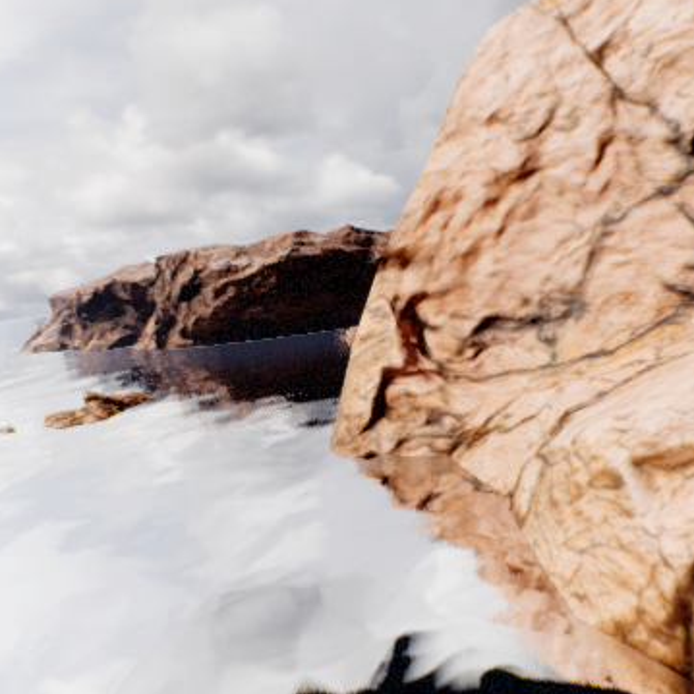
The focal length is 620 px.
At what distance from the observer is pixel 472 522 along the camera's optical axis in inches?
976

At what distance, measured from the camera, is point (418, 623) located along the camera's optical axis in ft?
61.0

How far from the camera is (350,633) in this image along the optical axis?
728 inches

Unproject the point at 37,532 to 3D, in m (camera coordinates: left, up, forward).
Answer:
(15.11, -9.07, 29.39)

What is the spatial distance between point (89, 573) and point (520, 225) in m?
32.1

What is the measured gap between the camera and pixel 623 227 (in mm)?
36928

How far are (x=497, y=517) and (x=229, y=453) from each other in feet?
62.1

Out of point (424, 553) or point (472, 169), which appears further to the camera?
point (472, 169)

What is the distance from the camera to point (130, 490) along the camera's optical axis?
33849mm

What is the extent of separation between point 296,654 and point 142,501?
55.4 feet

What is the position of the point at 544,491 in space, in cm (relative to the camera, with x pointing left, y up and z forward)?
(-717, -534, 2291)

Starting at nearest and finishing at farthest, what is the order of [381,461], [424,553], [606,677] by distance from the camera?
[606,677] < [424,553] < [381,461]

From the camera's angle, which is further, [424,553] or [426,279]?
[426,279]

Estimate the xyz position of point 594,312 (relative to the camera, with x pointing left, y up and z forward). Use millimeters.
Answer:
(-14260, 1967, 36528)

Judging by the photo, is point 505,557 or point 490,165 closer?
point 505,557

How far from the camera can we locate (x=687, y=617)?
15.4m

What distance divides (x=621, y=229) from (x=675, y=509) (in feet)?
79.7

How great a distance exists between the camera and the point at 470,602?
63.7 feet

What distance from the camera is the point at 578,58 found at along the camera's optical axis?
41.5 metres

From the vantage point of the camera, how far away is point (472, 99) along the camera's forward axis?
4544 centimetres

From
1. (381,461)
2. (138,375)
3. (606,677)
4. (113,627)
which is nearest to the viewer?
(606,677)

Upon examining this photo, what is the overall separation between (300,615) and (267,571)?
3.52m

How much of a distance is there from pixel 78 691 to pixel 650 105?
135 ft
